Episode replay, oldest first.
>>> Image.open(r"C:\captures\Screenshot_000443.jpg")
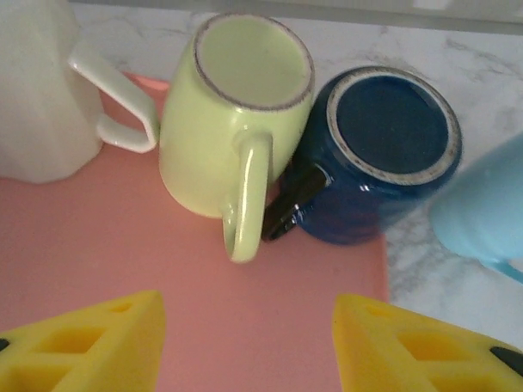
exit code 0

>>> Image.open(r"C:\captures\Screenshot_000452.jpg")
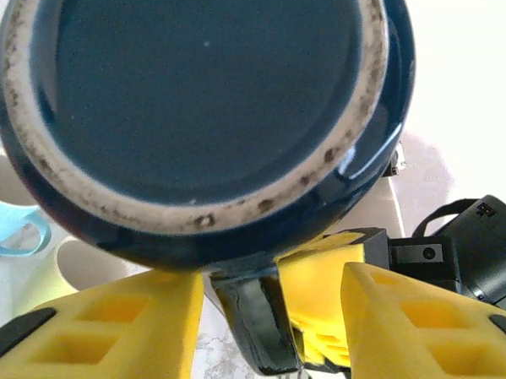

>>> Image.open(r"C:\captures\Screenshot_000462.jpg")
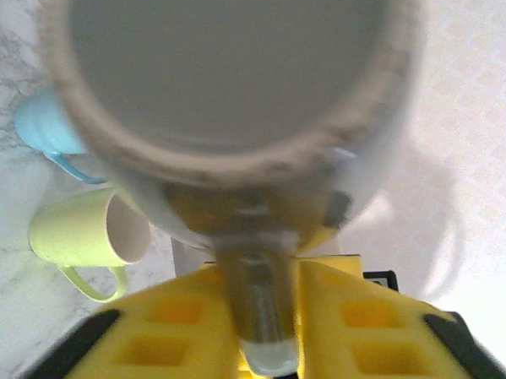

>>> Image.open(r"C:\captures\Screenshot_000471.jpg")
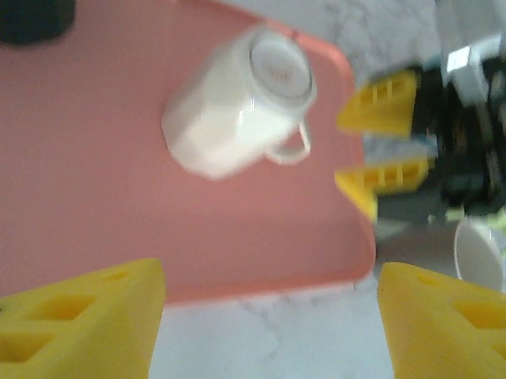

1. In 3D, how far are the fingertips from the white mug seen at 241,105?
Approx. 120 mm.
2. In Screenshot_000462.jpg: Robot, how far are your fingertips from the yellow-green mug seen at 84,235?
Approx. 283 mm.
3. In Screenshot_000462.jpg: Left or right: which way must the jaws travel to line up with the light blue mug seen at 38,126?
Left.
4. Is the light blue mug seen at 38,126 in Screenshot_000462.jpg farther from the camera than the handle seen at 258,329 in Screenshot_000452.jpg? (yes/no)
Yes.
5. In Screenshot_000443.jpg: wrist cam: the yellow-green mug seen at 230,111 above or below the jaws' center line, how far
Up by 37 mm.
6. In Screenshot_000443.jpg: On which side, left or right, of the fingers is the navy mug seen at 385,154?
Right.
